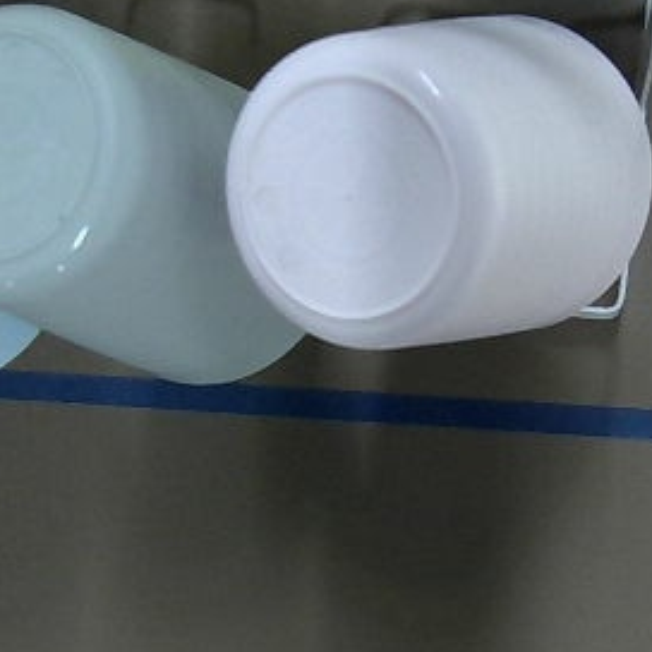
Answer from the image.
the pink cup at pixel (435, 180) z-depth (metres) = 0.196
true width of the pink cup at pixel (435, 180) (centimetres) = 5.9
